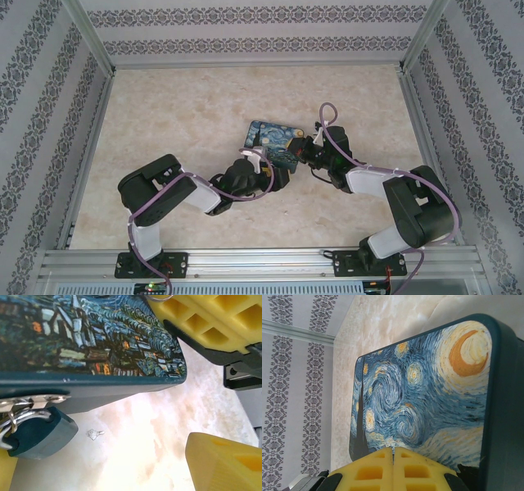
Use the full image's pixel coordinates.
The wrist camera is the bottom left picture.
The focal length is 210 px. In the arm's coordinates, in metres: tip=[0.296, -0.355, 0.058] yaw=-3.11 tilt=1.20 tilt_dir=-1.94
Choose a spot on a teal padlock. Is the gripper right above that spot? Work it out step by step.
Teal padlock: at (37, 433)
Where the gripper would land: (49, 453)
Error right in the image ~ -0.032 m
Error up in the image ~ -0.002 m
Image right, in the arm's axes = (cos(yaw), sin(yaw)) = (cos(-3.11), sin(-3.11)) = (-1.000, -0.032)
Image up, in the arm's axes = (-sin(yaw), cos(yaw)) = (0.032, -1.000)
Move = error right * image right + error up * image up = -0.032 * (-1.000, -0.032) + (-0.002) * (0.032, -1.000) = (0.032, 0.003) m
New position = tip + move = (0.296, -0.355) + (0.032, 0.003) = (0.328, -0.352) m
Distance to move = sqrt(0.032**2 + 0.003**2) = 0.032 m
Lined up (within 0.02 m)? 0.032 >= 0.02, so no
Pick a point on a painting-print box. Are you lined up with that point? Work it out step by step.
Painting-print box: at (56, 315)
Where the gripper would land: (49, 453)
Error right in the image ~ -0.048 m, after correcting for the viewing angle (in raw pixels, the point is right of the landing spot)
Error up in the image ~ 0.022 m
Image right, in the arm's axes = (cos(yaw), sin(yaw)) = (cos(-3.11), sin(-3.11)) = (-1.000, -0.032)
Image up, in the arm's axes = (-sin(yaw), cos(yaw)) = (0.032, -1.000)
Move = error right * image right + error up * image up = -0.048 * (-1.000, -0.032) + 0.022 * (0.032, -1.000) = (0.049, -0.020) m
New position = tip + move = (0.296, -0.355) + (0.049, -0.020) = (0.345, -0.375) m
Distance to move = sqrt(0.049**2 + (-0.020)**2) = 0.053 m
Lined up (within 0.02 m)? 0.053 >= 0.02, so no
